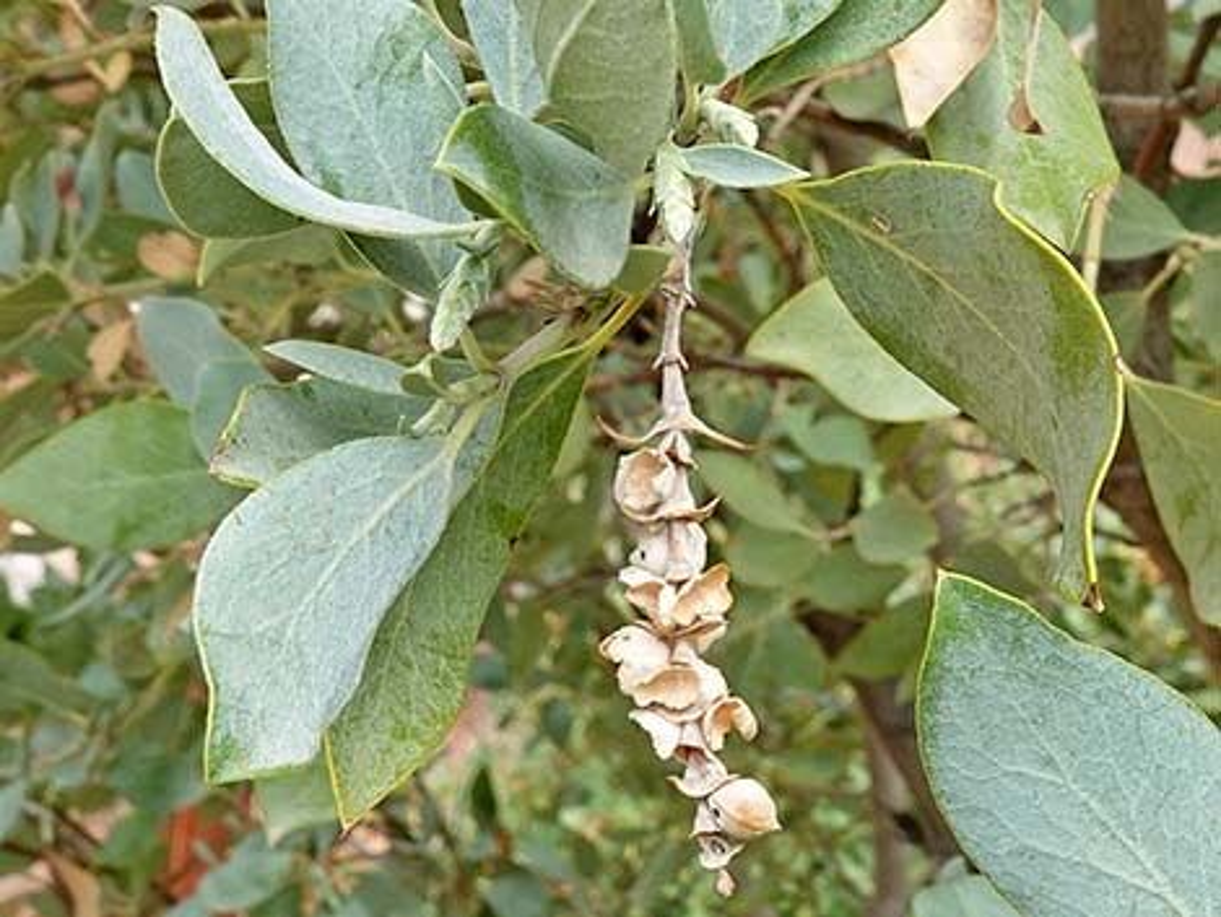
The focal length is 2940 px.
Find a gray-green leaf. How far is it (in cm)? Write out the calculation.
Pixel: (453, 598)
Edge pixels: (344, 822), (583, 349)
Apparent size = sqrt((583 - 344)^2 + (822 - 349)^2) = 530 px
Real size: about 6.6 cm
Distance = focal length * real size / apparent size = 2940 * 6.6 / 530 = 36.6 cm
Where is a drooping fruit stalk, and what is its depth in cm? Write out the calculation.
Pixel: (684, 616)
Edge pixels: (679, 258), (720, 892)
Apparent size = sqrt((720 - 679)^2 + (892 - 258)^2) = 635 px
Real size: about 6.8 cm
Distance = focal length * real size / apparent size = 2940 * 6.8 / 635 = 31.5 cm
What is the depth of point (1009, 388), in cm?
33.3
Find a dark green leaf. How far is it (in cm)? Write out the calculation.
Pixel: (978, 320)
Edge pixels: (858, 175), (1092, 580)
Apparent size = sqrt((1092 - 858)^2 + (580 - 175)^2) = 468 px
Real size: about 5.3 cm
Distance = focal length * real size / apparent size = 2940 * 5.3 / 468 = 33.3 cm
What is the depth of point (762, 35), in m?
0.35
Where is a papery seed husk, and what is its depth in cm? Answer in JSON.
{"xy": [744, 809], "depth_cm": 31.4}
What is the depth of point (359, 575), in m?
0.33
